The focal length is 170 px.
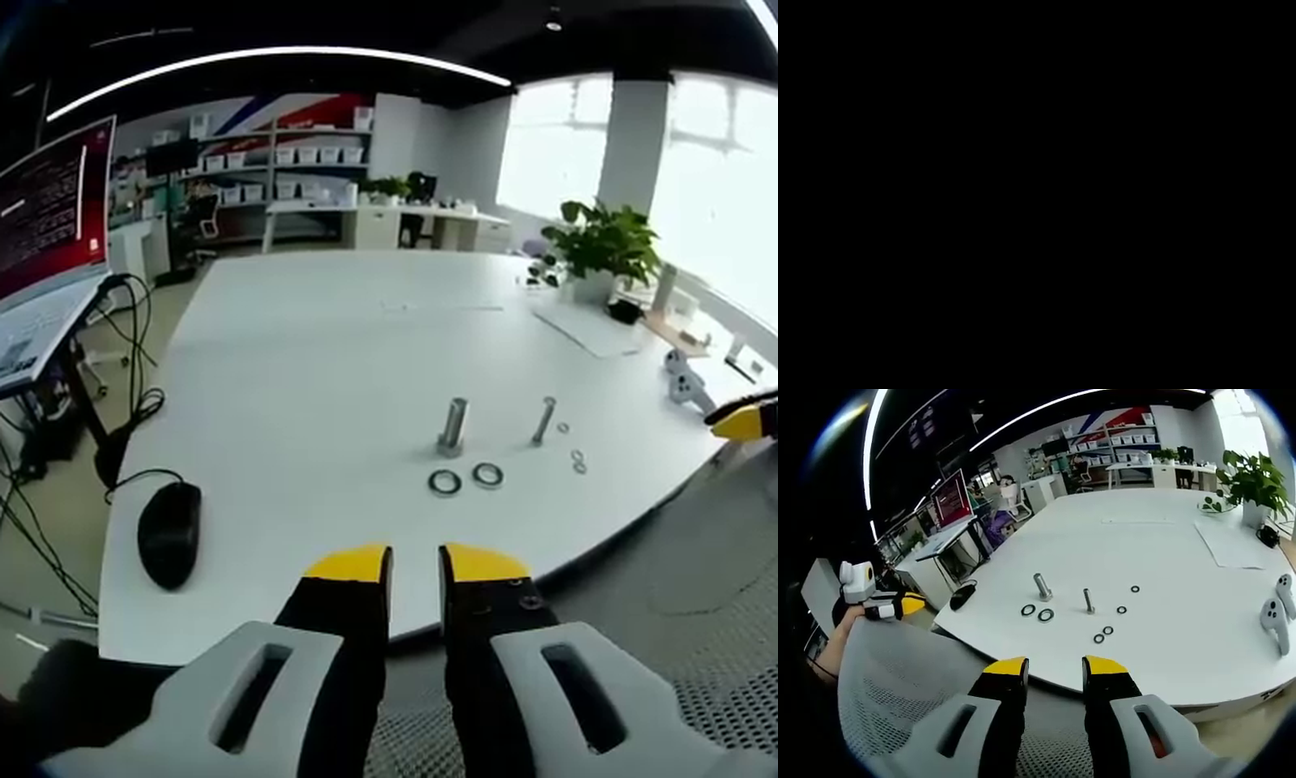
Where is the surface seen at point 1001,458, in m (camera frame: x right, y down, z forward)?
(-1.574, -4.251, 4.560)

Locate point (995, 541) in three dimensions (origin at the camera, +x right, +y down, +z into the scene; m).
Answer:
(-0.774, -0.603, 2.391)

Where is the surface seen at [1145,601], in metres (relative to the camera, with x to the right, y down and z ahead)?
(0.198, 0.037, 0.305)

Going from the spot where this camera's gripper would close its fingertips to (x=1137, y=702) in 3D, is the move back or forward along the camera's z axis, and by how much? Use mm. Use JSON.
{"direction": "back", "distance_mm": 77}

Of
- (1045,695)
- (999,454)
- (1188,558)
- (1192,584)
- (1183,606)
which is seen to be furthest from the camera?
(999,454)

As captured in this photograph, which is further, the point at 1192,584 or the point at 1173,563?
the point at 1173,563

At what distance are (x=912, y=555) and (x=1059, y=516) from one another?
2934mm

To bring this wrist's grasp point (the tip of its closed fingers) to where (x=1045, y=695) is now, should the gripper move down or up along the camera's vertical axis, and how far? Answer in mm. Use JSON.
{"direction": "down", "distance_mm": 128}

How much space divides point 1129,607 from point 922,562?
7.313 feet

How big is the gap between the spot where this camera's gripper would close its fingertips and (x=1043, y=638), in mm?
203

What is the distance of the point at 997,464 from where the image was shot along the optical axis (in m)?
4.669

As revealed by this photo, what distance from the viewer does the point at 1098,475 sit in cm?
454.2

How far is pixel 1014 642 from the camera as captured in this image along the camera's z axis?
0.336 meters

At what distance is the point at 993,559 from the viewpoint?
70.3 centimetres

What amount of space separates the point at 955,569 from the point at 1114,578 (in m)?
2.644

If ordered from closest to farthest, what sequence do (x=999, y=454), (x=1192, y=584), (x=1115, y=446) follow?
1. (x=1192, y=584)
2. (x=1115, y=446)
3. (x=999, y=454)

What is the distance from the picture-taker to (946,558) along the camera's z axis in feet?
7.791

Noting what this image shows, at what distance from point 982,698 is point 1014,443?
652.6cm

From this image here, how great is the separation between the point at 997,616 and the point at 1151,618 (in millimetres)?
354

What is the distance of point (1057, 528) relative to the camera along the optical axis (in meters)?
0.730

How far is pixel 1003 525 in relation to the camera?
2.353m

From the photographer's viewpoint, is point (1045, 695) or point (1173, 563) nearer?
point (1045, 695)

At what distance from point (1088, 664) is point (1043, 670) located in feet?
0.675

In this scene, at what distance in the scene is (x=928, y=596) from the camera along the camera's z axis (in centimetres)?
181.0

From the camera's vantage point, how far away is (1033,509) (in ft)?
12.571

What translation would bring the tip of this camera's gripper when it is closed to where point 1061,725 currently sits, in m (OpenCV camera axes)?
(0.009, 0.154, 0.059)
